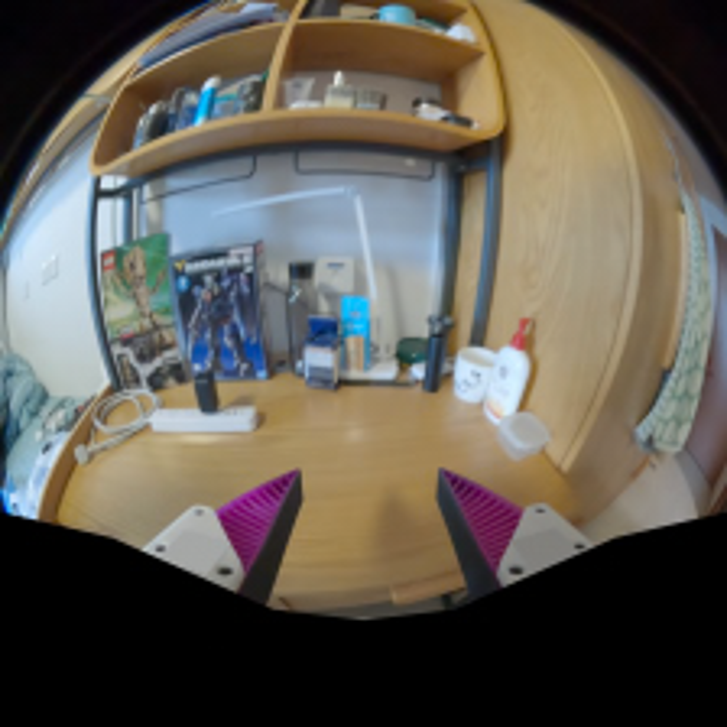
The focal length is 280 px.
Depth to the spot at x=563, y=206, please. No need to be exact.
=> 0.31 meters
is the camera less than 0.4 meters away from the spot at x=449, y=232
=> no
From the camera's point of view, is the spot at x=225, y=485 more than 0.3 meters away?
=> yes
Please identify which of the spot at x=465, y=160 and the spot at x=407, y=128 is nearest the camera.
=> the spot at x=407, y=128
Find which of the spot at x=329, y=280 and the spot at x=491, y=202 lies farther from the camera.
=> the spot at x=329, y=280
